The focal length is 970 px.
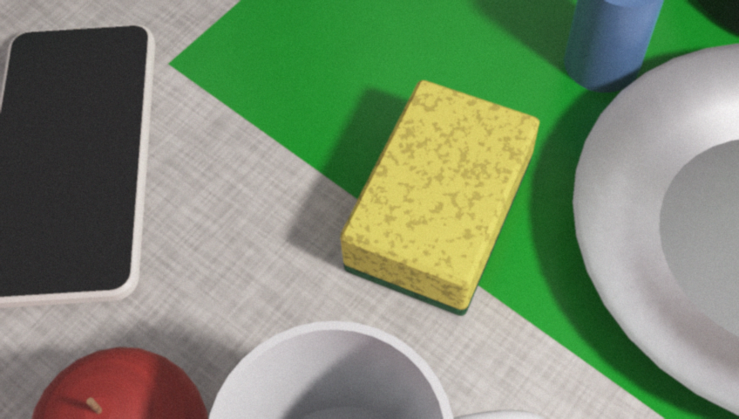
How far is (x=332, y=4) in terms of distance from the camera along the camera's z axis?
50.3 cm

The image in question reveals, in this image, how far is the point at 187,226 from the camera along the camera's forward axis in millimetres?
441

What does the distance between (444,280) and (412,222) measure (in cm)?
2.8

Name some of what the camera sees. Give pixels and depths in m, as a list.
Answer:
- sponge (439,196): 0.406 m

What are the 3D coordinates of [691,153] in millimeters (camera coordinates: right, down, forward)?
(148, -26, 446)

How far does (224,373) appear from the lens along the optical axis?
40.6cm

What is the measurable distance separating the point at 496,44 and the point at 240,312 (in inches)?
7.37

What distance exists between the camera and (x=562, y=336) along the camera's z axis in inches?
16.11

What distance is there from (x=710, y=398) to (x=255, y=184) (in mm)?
217

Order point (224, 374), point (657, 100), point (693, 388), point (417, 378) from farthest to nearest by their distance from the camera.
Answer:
1. point (657, 100)
2. point (224, 374)
3. point (693, 388)
4. point (417, 378)

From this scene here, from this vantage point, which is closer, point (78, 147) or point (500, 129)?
point (500, 129)

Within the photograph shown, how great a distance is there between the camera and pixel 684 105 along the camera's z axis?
0.45m

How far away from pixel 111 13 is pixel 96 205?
0.395 feet

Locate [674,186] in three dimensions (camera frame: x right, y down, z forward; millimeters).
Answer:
(138, -10, 439)

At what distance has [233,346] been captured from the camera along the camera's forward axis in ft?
1.35

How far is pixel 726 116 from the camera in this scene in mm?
451

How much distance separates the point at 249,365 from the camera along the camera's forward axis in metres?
0.32

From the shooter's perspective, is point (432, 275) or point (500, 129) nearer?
point (432, 275)
